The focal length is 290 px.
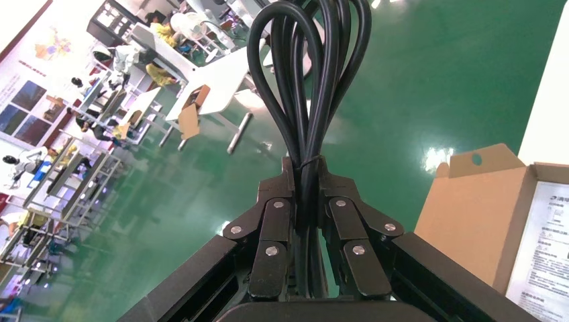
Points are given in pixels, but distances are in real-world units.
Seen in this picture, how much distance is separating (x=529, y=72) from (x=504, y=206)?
31.9cm

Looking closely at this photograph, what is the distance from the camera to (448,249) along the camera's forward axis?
1.720 feet

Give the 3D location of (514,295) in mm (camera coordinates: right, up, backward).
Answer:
(350, -200, -441)

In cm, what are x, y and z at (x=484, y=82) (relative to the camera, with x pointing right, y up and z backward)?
(44.5, 18.3, -64.7)

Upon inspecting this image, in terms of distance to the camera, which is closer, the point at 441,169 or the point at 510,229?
the point at 510,229

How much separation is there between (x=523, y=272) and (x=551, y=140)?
238mm

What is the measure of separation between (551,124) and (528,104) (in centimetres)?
6.9

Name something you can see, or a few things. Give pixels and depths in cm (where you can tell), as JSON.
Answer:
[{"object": "power cord", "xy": [308, 80]}, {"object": "box", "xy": [480, 215], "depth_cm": 51.0}]

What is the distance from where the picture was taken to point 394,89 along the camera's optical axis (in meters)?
0.792

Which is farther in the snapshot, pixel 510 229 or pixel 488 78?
pixel 488 78

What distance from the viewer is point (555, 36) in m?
0.597

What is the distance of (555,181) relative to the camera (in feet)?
1.557

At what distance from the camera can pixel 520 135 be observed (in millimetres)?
550

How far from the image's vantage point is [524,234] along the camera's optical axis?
1.547ft

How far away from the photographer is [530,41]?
2.058 ft

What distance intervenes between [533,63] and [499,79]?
6.3cm

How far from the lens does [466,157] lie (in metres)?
0.588
